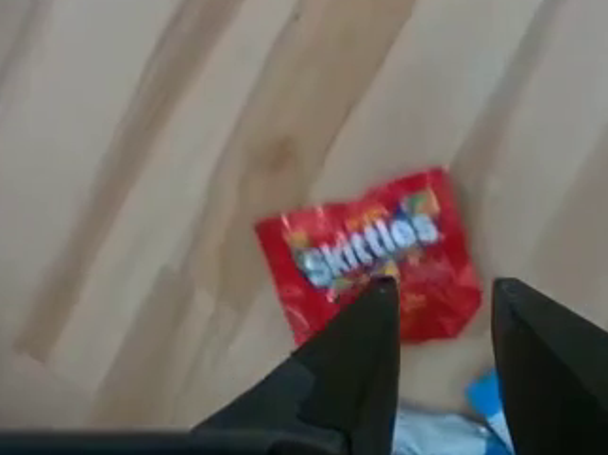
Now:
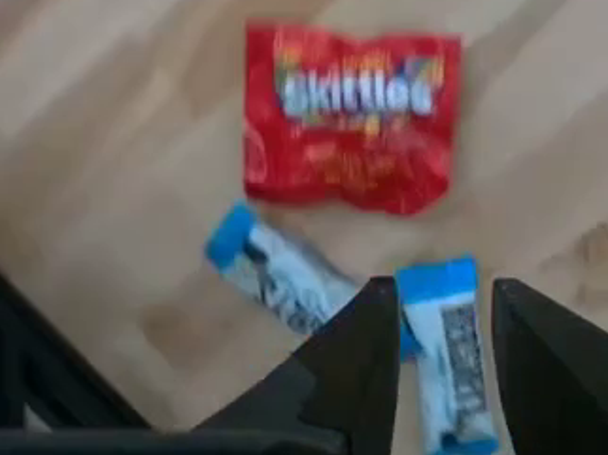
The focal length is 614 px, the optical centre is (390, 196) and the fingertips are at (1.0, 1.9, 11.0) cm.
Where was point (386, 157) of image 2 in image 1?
[414, 291]
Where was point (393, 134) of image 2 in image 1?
[413, 269]
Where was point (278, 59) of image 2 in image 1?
[291, 242]
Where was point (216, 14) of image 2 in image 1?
[227, 226]
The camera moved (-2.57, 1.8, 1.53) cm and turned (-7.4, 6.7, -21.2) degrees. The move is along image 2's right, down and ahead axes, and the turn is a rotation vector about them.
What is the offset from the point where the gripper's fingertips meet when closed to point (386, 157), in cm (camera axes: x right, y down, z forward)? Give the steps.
Match in image 1: (414, 291)
Lens distortion: small
Without the rotation = (414, 291) rotated by (7.4, -6.7, 21.2) degrees = (322, 202)
Parallax in x = 322 - 386 = -64 px
Pixels from centre = 322 - 390 = -68 px
Depth = (focal length * move right - pixels from centre * move ahead) / parallax = (614 * (-2.57) - (-68) * 1.53) / (-64) = (-1577.98 - (-104.04)) / (-64) = -1473.94 / (-64) = 23.0 cm
Right of the camera = (x - centre x) * depth / focal length = (386 - 390) * 23.0 / 614 = -0.1 cm
Down from the camera = (y - centre y) * depth / focal length = (157 - 196) * 23.0 / 614 = -1.5 cm
Offset = (right, down, depth) - fingertips = (-0.1, -1.5, 23.0) - (1.0, 1.9, 11.0) = (-1.1, -3.4, 12.0) cm
Between the fingers? no
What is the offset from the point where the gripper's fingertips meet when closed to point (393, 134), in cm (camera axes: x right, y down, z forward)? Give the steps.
Match in image 1: (413, 269)
Lens distortion: small
Without the rotation = (413, 269) rotated by (7.4, -6.7, 21.2) degrees = (329, 181)
Parallax in x = 329 - 393 = -64 px
Pixels from centre = 329 - 390 = -61 px
Depth = (focal length * move right - pixels from centre * move ahead) / parallax = (614 * (-2.57) - (-61) * 1.53) / (-64) = (-1577.98 - (-93.33)) / (-64) = -1484.65 / (-64) = 23.2 cm
Right of the camera = (x - centre x) * depth / focal length = (393 - 390) * 23.2 / 614 = 0.1 cm
Down from the camera = (y - centre y) * depth / focal length = (134 - 196) * 23.2 / 614 = -2.3 cm
Offset = (right, down, depth) - fingertips = (0.1, -2.3, 23.2) - (1.0, 1.9, 11.0) = (-0.9, -4.2, 12.2) cm
Between the fingers? no
